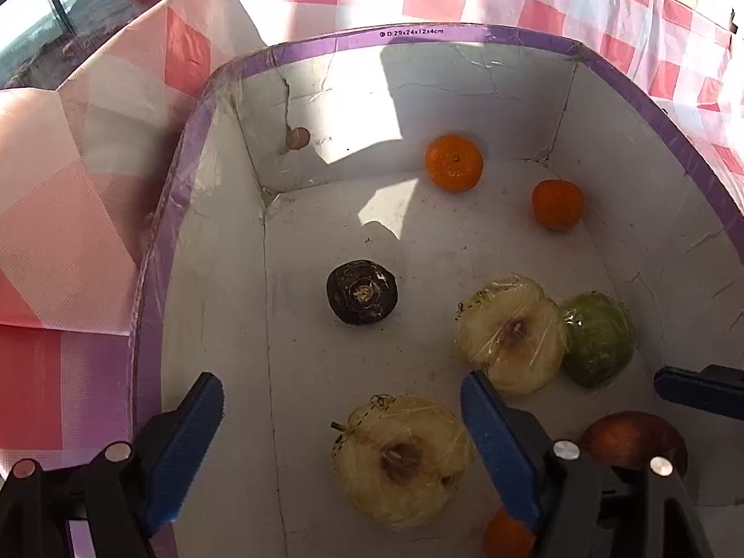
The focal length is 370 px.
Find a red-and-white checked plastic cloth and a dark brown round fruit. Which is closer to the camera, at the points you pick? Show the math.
Red-and-white checked plastic cloth: at (49, 183), depth: about 8.0 cm
Dark brown round fruit: at (362, 290), depth: about 20.0 cm
Compare the depths: 8.0 < 20.0
Closer: red-and-white checked plastic cloth
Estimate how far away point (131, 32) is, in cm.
12.2
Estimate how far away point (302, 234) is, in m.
0.25
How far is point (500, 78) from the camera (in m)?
0.20
